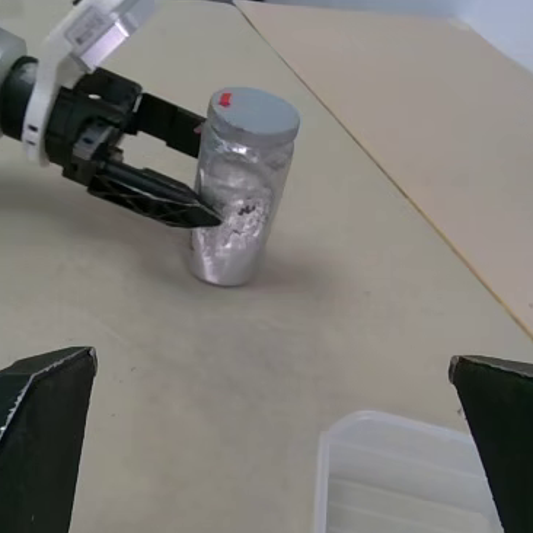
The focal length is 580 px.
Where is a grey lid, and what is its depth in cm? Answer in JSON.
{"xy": [251, 117], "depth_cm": 29.8}
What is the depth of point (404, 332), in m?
0.368
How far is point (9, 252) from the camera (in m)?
0.351
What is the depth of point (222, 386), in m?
0.312
